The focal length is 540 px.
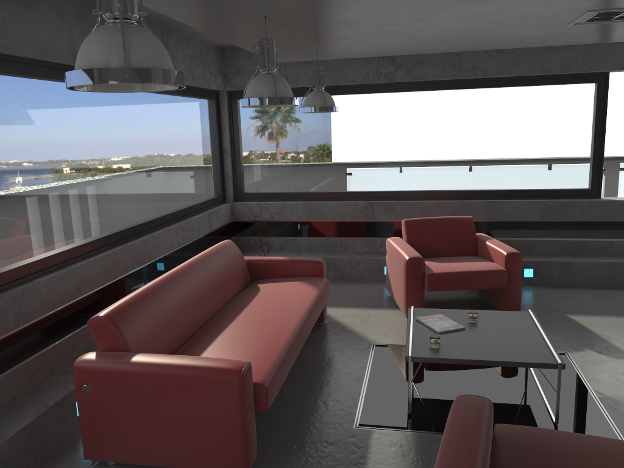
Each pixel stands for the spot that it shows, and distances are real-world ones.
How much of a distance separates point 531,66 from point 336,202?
9.35ft

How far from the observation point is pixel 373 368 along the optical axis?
14.4 ft

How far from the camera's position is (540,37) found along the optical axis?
4.73 m

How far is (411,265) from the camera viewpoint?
5.26 m

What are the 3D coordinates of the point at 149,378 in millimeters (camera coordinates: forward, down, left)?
(2989, 797, 898)

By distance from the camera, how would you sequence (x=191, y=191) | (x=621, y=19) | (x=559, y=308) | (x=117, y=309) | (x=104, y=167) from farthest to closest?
1. (x=191, y=191)
2. (x=559, y=308)
3. (x=104, y=167)
4. (x=621, y=19)
5. (x=117, y=309)

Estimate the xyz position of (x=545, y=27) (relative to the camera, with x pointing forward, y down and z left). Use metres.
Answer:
(4.25, -1.62, -1.83)

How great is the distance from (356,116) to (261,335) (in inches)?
160

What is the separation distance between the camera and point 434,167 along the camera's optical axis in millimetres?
6972

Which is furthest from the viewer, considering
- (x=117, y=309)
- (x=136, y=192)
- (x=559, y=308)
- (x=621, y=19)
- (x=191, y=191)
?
(x=191, y=191)

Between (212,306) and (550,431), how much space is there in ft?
8.88

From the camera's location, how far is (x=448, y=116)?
682 cm

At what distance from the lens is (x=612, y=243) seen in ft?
21.5

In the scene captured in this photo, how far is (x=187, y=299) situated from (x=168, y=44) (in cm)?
293

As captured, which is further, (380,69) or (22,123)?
(380,69)

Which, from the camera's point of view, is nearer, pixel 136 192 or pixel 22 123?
pixel 22 123

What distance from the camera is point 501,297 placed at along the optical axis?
545cm

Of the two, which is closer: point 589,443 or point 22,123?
point 589,443

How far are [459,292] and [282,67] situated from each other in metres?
3.56

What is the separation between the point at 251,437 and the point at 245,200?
4772mm

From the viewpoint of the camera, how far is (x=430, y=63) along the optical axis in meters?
6.56

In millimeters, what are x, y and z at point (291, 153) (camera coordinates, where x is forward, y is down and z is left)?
(7306, -1083, 276)

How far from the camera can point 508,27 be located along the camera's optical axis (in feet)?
13.7
